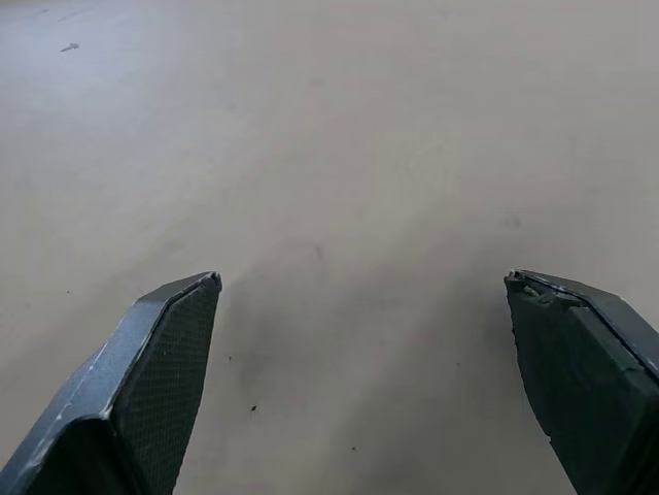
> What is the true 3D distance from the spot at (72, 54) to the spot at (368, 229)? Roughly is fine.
7 inches.
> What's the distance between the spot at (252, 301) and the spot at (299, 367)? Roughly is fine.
1 inch.
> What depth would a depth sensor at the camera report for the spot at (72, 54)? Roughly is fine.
8 inches.
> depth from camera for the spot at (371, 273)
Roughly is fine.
4 inches.
